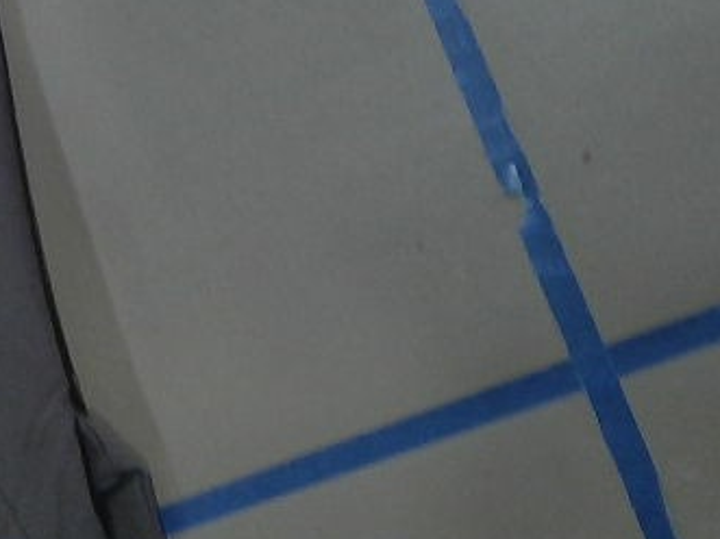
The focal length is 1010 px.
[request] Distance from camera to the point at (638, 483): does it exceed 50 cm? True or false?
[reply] False.
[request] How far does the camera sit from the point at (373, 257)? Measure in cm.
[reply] It's 31.0 cm away.
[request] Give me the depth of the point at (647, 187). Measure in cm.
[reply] The point at (647, 187) sits about 28.9 cm away.
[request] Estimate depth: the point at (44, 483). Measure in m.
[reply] 0.333 m.
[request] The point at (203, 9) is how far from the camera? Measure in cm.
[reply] The camera is 32.7 cm from the point at (203, 9).
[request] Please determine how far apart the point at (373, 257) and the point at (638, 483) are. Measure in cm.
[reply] Roughly 10.0 cm in a straight line.
